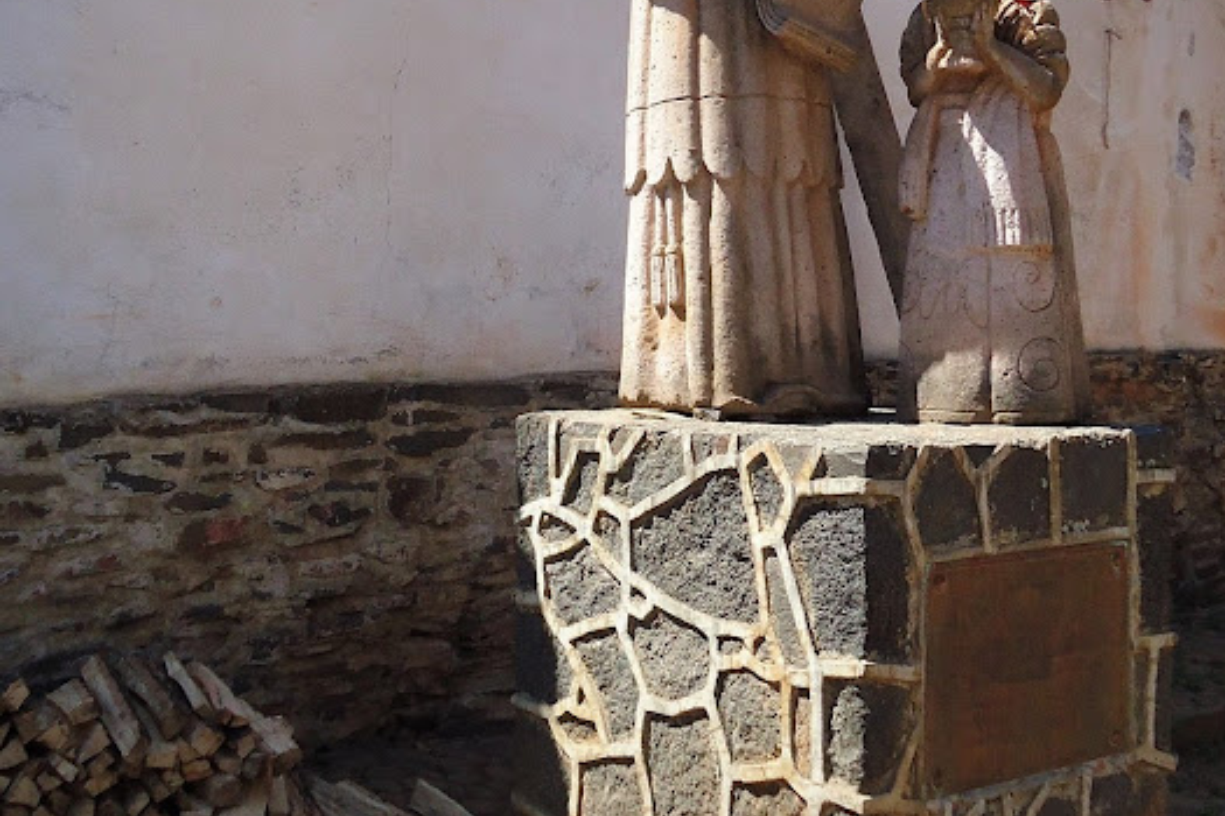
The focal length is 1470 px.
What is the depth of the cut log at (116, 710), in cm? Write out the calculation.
Edge pixels: (88, 657), (140, 761)
Physical size ≈ 33.3 cm
Size in the image = sqrt((140 - 88)^2 + (761 - 657)^2) = 116 px
Distance = focal length * physical size / size in the image = 1470 * 33.3 / 116 = 422.0 cm
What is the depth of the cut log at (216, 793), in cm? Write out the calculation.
Edge pixels: (193, 791), (244, 791)
Physical size ≈ 14.3 cm
Size in the image = 244 - 193 = 51 px
Distance = focal length * physical size / size in the image = 1470 * 14.3 / 51 = 412.2 cm
